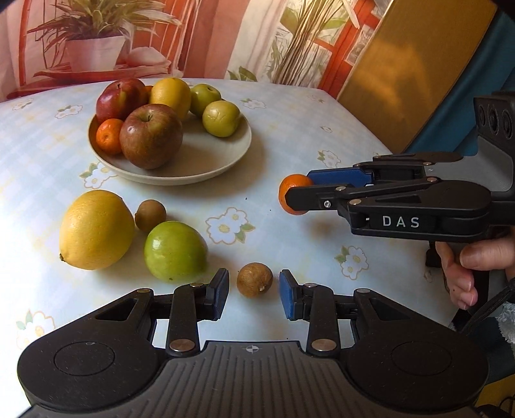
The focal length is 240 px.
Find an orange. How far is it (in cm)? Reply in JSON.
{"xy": [108, 132], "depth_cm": 20.0}
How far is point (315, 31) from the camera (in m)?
0.48
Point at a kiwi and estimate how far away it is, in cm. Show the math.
Location: (254, 279)
Edge pixels: (236, 286), (271, 272)
Size in the image = √((271 - 236)² + (286 - 272)²) = 38 px
True size ≈ 2.6 cm
Depth = focal length · true size / size in the image = 240 · 2.6 / 38 = 16.4 cm
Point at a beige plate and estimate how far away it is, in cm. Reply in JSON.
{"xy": [204, 156], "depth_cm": 26.2}
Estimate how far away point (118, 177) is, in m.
0.21
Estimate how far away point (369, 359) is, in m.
0.05
